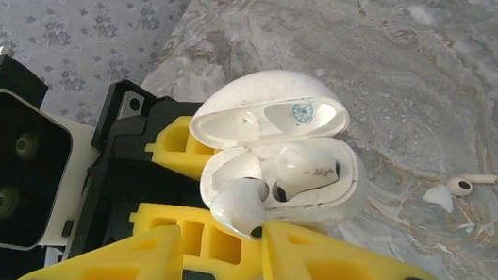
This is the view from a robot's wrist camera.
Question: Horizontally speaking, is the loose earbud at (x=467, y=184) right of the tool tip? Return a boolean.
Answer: true

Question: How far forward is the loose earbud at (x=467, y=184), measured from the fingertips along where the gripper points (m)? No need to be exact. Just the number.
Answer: 0.14

